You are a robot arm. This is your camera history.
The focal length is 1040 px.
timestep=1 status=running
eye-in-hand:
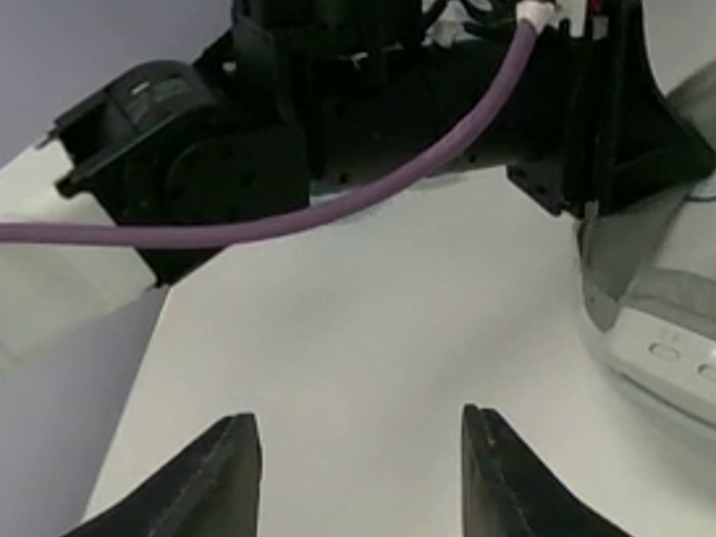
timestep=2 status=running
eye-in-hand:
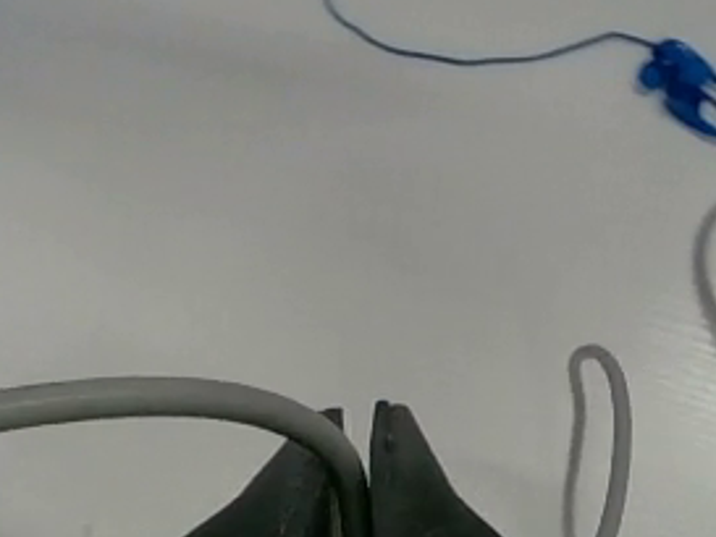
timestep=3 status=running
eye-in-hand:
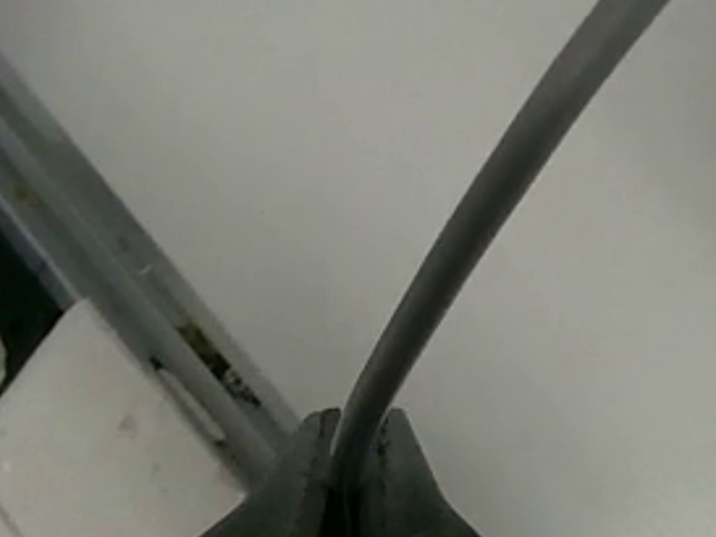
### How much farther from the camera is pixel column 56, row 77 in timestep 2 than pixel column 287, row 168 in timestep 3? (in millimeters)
174 millimeters.

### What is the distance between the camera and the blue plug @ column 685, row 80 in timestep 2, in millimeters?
Approximately 412 millimeters.

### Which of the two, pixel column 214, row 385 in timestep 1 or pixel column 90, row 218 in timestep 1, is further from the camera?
Pixel column 214, row 385 in timestep 1.

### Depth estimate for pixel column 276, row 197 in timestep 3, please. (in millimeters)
Approximately 343 millimeters.

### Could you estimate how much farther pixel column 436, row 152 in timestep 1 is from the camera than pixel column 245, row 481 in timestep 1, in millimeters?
Approximately 252 millimeters.

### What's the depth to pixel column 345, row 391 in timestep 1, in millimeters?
Approximately 653 millimeters.

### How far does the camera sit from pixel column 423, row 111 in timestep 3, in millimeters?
Approximately 316 millimeters.

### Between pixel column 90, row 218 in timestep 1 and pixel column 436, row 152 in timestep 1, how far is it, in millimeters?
Approximately 126 millimeters.

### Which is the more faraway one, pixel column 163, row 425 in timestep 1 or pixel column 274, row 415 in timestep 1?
Pixel column 163, row 425 in timestep 1.

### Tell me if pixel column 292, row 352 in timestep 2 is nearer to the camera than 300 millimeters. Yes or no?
No.

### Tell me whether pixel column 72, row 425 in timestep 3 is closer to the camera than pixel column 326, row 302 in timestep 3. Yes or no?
No.

